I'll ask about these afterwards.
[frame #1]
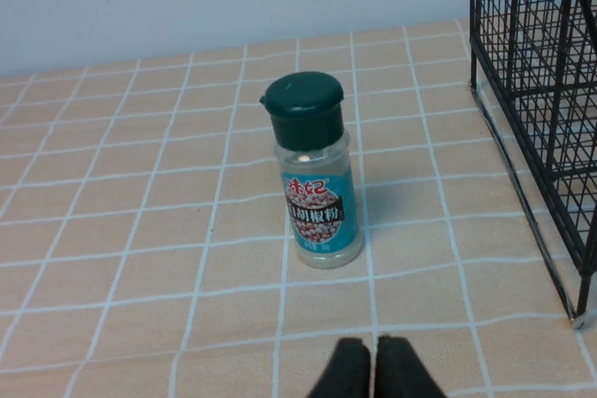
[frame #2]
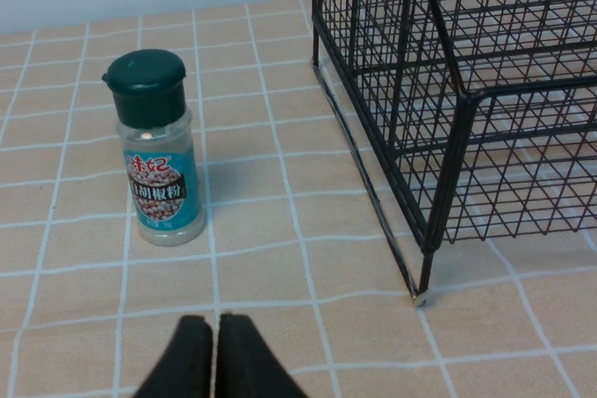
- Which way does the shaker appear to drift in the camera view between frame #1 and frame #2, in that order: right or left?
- Left
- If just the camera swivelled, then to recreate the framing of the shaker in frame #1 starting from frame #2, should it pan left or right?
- Left
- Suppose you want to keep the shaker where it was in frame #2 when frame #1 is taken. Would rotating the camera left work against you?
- Yes
